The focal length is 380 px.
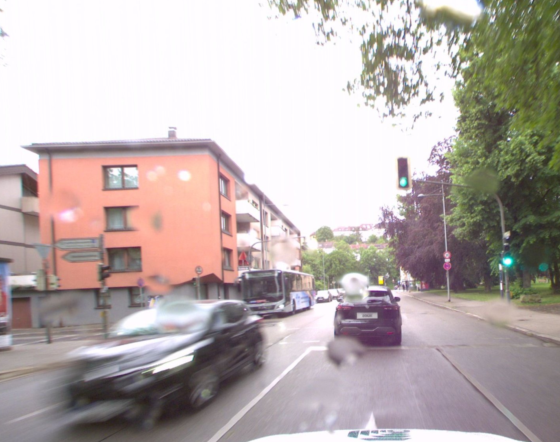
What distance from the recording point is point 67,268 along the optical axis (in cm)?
2950

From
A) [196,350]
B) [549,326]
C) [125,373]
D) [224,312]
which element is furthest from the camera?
[549,326]

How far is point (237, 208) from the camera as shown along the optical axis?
3394cm

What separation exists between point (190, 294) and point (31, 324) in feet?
35.3

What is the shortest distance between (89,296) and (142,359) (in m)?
26.3

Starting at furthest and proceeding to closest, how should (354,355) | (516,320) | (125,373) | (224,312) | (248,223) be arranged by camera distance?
(248,223)
(516,320)
(354,355)
(224,312)
(125,373)

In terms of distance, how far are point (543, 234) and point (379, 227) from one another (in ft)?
113

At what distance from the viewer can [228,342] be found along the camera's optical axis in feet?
20.2

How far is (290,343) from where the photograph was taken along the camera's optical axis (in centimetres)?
1059

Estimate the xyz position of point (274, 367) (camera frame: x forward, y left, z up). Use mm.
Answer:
(7456, 101, -2841)

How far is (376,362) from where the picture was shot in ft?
28.6

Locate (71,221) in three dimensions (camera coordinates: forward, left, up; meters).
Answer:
(29.95, 13.30, -0.35)

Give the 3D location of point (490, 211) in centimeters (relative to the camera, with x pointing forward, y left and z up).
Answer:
(2272, -1353, 86)

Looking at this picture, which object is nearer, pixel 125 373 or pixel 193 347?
pixel 125 373

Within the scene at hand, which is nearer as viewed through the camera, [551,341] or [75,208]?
[551,341]

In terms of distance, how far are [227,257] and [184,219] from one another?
5.21 meters

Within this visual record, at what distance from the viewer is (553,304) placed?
17716 millimetres

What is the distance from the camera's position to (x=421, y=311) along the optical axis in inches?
836

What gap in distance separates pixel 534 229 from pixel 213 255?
21761 mm

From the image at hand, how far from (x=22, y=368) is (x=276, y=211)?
41882 mm

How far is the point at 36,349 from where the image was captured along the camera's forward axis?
14962 millimetres

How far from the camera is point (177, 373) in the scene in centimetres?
524
